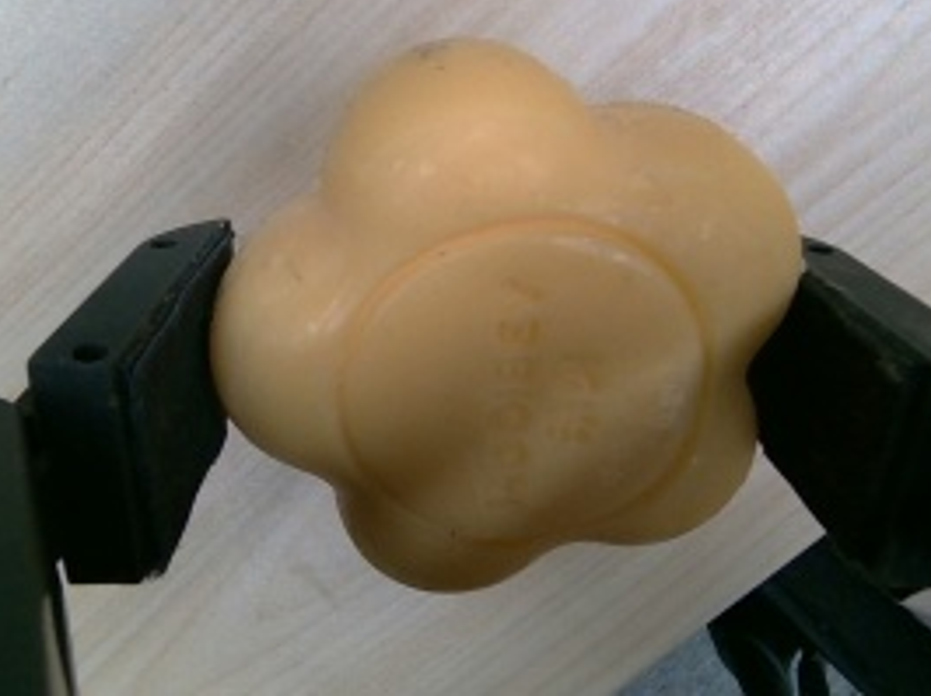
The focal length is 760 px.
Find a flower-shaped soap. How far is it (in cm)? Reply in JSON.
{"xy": [498, 313], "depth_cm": 7.4}
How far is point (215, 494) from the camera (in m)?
0.152
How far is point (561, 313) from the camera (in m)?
0.075
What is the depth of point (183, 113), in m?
0.133
